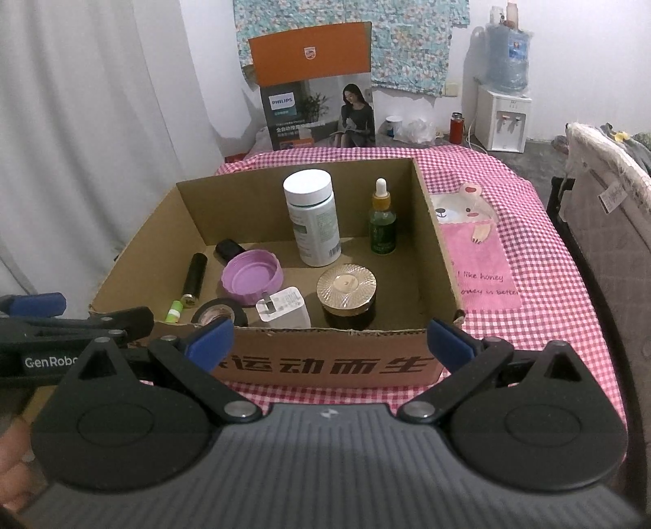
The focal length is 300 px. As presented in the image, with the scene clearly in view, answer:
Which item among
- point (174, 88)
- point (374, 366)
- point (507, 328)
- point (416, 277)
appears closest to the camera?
point (374, 366)

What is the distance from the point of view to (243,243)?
42.3 centimetres

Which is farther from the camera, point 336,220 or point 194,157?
point 194,157

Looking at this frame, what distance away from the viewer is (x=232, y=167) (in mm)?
552

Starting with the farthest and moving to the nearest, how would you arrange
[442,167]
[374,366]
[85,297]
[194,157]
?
[194,157], [85,297], [442,167], [374,366]

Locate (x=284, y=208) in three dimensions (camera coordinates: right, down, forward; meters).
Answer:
(-0.058, -0.059, 0.380)

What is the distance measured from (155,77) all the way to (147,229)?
4.223 ft

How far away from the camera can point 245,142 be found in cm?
161.8

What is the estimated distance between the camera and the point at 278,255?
0.397m

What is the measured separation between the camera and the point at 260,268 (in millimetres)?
373

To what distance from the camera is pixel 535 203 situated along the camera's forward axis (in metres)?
0.420

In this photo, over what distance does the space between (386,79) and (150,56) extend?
1268 millimetres

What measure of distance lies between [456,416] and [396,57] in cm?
180.2

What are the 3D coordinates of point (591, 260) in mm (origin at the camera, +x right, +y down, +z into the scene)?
(631, 13, 533)

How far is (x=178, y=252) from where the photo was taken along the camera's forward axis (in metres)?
0.364

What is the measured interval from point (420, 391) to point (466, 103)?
1795mm

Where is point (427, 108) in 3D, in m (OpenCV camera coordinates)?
(0.577, -0.869, 1.595)

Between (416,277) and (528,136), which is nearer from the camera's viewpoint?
(416,277)

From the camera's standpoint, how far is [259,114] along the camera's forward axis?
171.2cm

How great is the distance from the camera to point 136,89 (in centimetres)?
98.8

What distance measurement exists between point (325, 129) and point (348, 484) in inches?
49.11

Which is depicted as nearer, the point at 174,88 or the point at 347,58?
the point at 347,58

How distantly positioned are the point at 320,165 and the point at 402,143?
4.703 feet
